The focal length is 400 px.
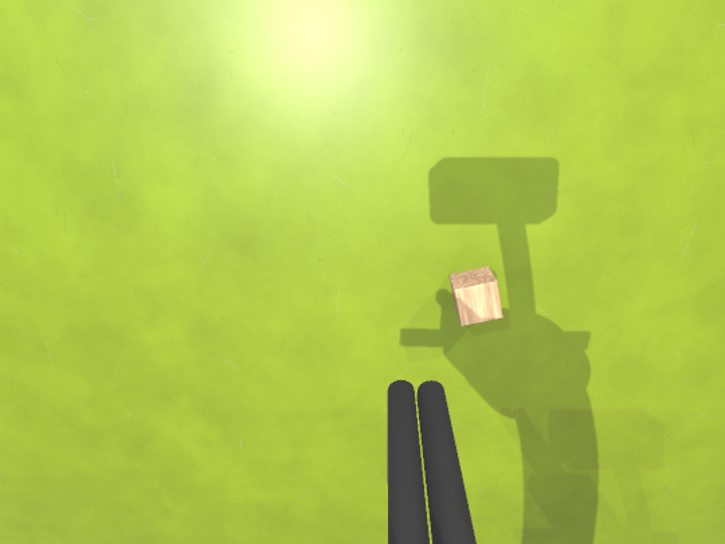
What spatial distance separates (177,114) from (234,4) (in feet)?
0.22

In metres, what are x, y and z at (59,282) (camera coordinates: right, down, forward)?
(-0.213, 0.008, 0.289)

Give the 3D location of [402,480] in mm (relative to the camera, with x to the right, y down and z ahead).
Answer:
(9, 47, 88)

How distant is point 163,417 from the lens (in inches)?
13.00

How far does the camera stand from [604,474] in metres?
0.32

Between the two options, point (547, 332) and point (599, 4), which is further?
point (547, 332)

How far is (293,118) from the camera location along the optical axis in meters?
0.24

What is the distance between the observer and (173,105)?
0.782 ft

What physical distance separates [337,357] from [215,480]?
6.85 inches

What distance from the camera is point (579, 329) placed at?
27.4 centimetres

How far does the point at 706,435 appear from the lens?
11.83 inches

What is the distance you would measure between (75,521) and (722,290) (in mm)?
578

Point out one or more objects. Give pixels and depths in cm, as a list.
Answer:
- block [475, 296]: 24.1 cm

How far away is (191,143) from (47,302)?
16.8 cm

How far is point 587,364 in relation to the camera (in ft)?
0.93

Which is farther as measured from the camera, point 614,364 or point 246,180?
point 614,364

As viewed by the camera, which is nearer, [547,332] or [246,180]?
[246,180]

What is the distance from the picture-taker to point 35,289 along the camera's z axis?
29.2cm
